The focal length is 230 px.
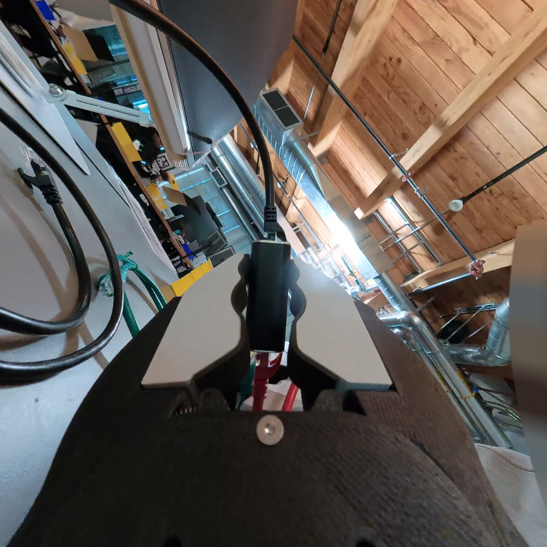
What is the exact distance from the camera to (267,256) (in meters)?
0.12

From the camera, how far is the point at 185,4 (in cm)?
24.2

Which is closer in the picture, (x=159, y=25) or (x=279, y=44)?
(x=159, y=25)

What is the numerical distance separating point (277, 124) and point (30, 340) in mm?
3564

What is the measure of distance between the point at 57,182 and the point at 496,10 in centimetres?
290.8

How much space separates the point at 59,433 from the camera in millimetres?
84

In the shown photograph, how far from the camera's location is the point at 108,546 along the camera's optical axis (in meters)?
0.04

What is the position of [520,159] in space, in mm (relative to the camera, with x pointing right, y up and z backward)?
(2044, 940, -1900)

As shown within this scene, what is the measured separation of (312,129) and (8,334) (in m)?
4.46

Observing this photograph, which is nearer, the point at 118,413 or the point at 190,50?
the point at 118,413

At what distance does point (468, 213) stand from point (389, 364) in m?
3.18

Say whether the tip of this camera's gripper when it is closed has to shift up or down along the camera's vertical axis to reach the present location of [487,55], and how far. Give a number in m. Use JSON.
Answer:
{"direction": "up", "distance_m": 1.681}

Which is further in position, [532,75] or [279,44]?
[532,75]

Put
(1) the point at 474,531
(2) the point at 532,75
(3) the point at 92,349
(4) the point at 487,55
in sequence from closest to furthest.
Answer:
(1) the point at 474,531, (3) the point at 92,349, (2) the point at 532,75, (4) the point at 487,55

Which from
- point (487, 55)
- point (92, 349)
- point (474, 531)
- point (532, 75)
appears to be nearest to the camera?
point (474, 531)

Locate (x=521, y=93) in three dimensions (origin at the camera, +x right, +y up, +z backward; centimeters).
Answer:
(186.4, 135.2, -172.4)

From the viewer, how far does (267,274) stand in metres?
0.12

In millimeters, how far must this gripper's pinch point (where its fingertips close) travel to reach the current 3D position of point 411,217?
3500

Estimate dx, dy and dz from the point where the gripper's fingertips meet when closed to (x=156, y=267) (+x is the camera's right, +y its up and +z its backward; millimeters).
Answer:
(-233, 4, -315)

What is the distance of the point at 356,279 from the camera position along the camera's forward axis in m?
3.26

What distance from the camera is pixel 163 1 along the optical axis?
0.22 metres

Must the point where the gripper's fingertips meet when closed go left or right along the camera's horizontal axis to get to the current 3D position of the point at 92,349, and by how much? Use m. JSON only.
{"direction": "left", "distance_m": 0.088}

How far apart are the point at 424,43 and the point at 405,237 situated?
194.3 centimetres

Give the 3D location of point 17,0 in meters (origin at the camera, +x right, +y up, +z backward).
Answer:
(-2.825, 3.017, -2.536)

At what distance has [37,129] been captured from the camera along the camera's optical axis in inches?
9.38

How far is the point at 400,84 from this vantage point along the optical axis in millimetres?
2378
